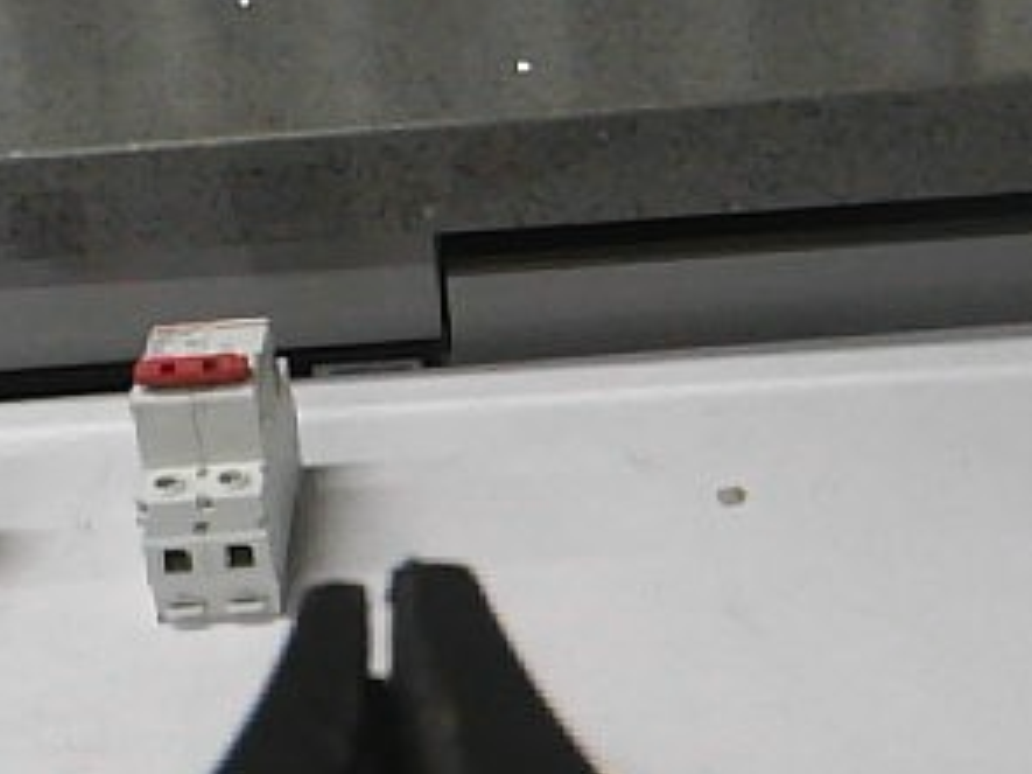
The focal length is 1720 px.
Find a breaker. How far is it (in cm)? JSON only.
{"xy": [218, 425], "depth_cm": 47.4}
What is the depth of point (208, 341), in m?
0.494
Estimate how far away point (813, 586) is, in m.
0.472
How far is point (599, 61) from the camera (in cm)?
58.9
